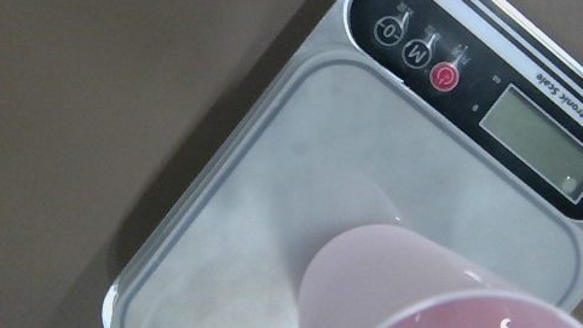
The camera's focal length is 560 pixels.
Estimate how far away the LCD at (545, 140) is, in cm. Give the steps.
Physical size: about 2.0 cm
Edge pixels: (526, 163), (558, 125)
Apparent size = sqrt((558 - 526)^2 + (163 - 125)^2) = 50 px
Distance from the camera = focal length * physical size / apparent size = 560 * 2.0 / 50 = 22.4 cm
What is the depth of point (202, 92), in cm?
24.0
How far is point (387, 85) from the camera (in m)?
0.210
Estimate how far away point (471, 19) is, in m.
0.224
